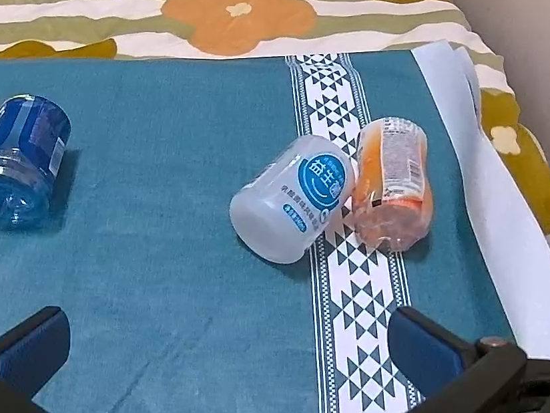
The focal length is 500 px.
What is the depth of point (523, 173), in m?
0.557
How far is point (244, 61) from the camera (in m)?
0.499
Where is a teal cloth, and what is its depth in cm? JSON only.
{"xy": [193, 336], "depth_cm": 31.2}
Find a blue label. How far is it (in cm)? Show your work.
Location: (323, 176)
Opposite edges: (315, 155), (332, 209)
Span in the image = √((332 - 315)² + (209 - 155)²) = 57 px
Real span ≈ 3.7 cm
Depth = focal length · real span / span in the image = 500 · 3.7 / 57 = 32.5 cm
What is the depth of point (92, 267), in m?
0.343
